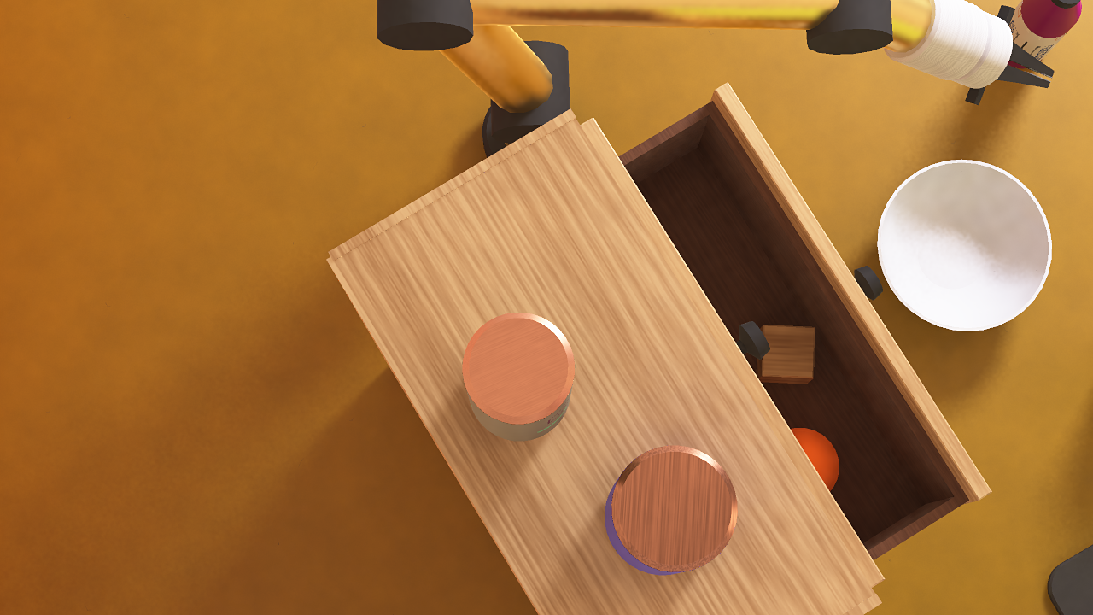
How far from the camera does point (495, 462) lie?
1199 mm

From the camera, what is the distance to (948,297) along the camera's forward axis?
1784mm

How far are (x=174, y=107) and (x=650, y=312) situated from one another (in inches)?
30.03

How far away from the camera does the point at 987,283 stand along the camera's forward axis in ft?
5.860

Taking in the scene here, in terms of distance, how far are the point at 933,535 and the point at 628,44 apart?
1.826 feet

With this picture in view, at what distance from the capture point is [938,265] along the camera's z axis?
5.874 feet

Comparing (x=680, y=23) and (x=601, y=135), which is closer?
(x=601, y=135)

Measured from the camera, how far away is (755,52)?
1.827 metres

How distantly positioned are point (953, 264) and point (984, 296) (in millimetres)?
43

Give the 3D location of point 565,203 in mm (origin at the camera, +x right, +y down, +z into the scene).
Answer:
(13, -68, 1226)

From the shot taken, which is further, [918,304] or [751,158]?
[918,304]

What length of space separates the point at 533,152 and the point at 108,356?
2.280 ft

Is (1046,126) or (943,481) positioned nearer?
(943,481)

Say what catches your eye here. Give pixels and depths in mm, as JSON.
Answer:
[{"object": "bowl", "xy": [964, 245], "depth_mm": 1794}]

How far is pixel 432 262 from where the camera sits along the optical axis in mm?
1219

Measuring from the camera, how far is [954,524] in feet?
5.758

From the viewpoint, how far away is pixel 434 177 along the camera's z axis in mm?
1804

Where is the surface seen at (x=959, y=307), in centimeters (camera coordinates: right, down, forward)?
(39.4, 0.0, 177.5)
